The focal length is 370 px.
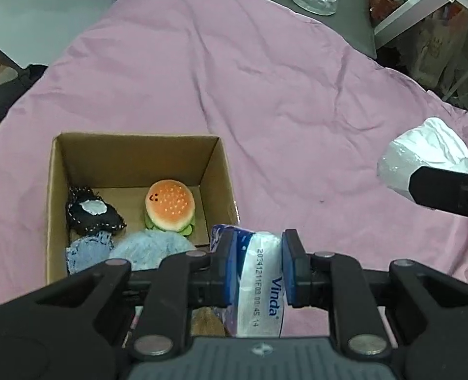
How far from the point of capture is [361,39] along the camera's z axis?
74.3 cm

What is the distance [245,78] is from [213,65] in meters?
0.049

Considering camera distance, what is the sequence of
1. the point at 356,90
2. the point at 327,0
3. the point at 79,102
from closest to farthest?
1. the point at 79,102
2. the point at 356,90
3. the point at 327,0

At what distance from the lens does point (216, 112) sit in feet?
1.506

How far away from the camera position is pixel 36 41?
1.041 m

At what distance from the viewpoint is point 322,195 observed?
1.464 ft

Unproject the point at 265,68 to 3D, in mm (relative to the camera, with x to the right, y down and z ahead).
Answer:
(46, -183, 532)

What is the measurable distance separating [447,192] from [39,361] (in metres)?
0.149

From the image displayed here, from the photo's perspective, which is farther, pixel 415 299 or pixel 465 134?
pixel 465 134

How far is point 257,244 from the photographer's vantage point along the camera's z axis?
142 millimetres

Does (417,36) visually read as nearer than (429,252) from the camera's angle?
No

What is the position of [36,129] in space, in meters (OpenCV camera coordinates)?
(-0.230, -0.065, 0.378)

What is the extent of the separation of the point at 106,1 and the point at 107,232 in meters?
1.245

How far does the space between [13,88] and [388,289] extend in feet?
3.396

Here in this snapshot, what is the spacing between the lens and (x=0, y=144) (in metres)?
0.353

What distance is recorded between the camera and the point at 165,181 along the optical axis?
0.362 metres

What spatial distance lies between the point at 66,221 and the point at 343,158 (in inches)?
14.20

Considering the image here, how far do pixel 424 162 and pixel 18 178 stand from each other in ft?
1.216

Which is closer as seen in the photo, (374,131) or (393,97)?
(374,131)

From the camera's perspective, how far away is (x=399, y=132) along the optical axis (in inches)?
21.64

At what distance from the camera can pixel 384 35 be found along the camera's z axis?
2.580 ft

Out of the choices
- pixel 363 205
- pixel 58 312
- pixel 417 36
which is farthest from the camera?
pixel 417 36

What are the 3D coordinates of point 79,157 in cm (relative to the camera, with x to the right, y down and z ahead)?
(-14.3, -2.8, 31.6)
